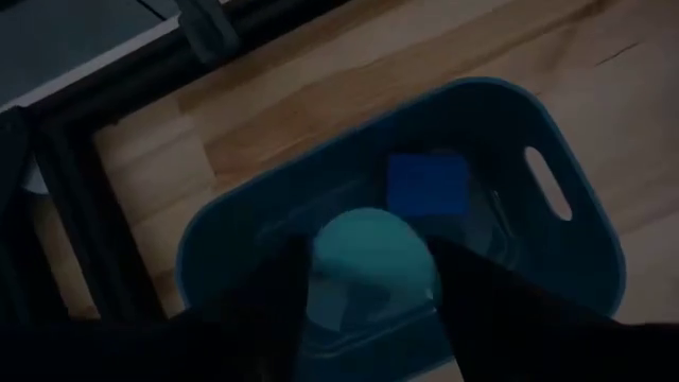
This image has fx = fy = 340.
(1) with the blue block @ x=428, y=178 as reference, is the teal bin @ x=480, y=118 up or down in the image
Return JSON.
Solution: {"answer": "up"}
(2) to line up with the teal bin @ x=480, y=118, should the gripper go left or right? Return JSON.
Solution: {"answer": "right"}
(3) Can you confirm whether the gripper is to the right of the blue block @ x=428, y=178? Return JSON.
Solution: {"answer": false}
